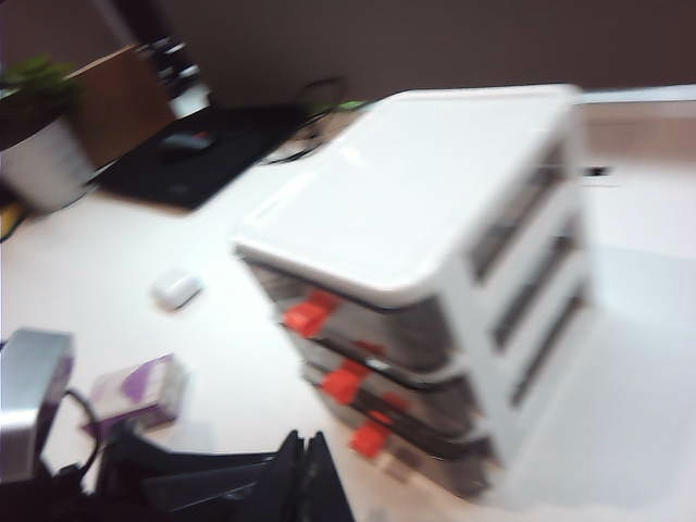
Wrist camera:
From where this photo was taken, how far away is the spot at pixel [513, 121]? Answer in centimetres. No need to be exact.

26 cm

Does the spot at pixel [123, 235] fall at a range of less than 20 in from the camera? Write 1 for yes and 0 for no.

0

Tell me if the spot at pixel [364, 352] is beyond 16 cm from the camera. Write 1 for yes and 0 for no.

1

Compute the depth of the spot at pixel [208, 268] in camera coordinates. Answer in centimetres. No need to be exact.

57 cm

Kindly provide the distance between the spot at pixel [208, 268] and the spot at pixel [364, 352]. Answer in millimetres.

368 mm

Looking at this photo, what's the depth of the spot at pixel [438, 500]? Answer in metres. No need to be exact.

0.28 m

